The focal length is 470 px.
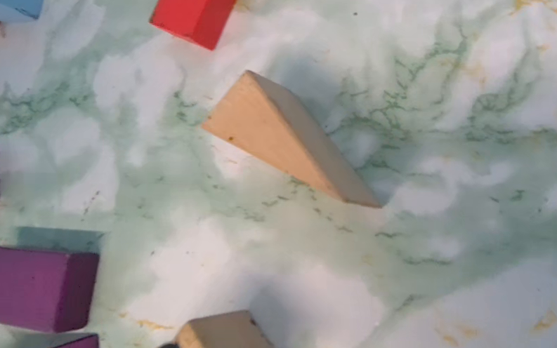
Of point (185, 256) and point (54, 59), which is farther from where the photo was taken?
point (54, 59)

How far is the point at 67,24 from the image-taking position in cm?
27.1

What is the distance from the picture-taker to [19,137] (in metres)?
0.28

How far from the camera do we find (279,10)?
19.8 centimetres

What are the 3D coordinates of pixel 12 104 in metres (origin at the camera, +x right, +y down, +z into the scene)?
(-0.138, -0.037, 0.284)

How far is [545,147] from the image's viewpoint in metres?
0.14

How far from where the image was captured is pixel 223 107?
0.548 feet

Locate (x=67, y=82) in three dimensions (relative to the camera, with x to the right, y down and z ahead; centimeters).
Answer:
(-10.4, -4.6, 26.3)

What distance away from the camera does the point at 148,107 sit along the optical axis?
0.23 m

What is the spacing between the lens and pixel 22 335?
0.814ft

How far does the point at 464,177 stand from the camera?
0.484ft

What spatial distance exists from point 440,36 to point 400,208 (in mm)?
59

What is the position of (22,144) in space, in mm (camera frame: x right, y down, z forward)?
(-126, -17, 273)

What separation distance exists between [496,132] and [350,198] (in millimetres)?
52

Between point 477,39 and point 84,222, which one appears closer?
point 477,39

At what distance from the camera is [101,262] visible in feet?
0.75

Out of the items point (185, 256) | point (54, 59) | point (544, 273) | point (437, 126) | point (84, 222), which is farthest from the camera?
point (54, 59)

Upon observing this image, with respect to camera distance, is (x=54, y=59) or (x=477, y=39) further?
(x=54, y=59)

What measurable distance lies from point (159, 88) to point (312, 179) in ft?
0.37

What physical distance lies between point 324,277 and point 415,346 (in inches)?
1.46

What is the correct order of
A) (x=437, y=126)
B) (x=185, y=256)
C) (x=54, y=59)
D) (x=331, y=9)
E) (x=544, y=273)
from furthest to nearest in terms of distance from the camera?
(x=54, y=59) > (x=185, y=256) > (x=331, y=9) > (x=437, y=126) > (x=544, y=273)

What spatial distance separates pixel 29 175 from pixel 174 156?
0.298 ft

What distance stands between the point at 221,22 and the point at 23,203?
13.2 cm
